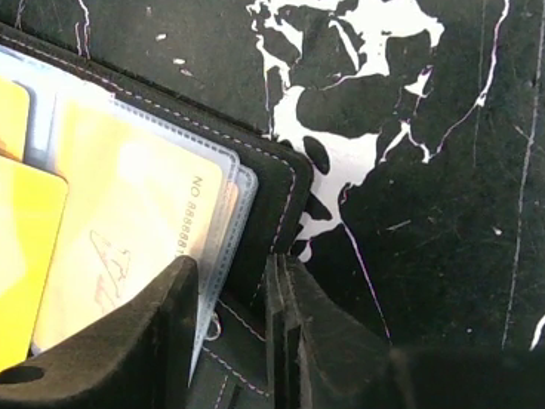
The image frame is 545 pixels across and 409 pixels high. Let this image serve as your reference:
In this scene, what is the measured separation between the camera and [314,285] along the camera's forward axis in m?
0.118

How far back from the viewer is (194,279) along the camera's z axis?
149 millimetres

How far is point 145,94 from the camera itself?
15.1 centimetres

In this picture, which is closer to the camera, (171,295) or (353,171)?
(171,295)

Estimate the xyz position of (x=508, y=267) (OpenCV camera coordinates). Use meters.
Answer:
(0.052, 0.014, 0.129)

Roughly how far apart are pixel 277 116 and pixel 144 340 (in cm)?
7.0

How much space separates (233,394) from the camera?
174 millimetres

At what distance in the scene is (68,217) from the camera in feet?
0.549

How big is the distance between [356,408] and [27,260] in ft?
0.512

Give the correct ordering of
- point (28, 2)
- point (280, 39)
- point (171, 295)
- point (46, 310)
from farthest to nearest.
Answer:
point (46, 310) > point (28, 2) > point (280, 39) > point (171, 295)

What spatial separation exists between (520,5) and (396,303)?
0.235ft

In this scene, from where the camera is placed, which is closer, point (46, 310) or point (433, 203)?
point (433, 203)

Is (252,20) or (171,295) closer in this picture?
(171,295)

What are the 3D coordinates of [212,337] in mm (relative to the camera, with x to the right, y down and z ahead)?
(-17, 38, 167)

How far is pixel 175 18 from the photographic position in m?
0.144

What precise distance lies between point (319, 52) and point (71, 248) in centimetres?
9.2

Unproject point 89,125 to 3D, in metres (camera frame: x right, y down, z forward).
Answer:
(-0.049, -0.021, 0.155)

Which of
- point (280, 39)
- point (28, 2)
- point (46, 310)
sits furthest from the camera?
point (46, 310)

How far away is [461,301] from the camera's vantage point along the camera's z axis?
0.136 meters

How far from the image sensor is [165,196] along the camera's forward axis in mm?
151

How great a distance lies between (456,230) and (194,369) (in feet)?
0.300

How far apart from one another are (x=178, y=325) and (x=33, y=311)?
0.289 feet

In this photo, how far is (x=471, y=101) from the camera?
0.400 feet
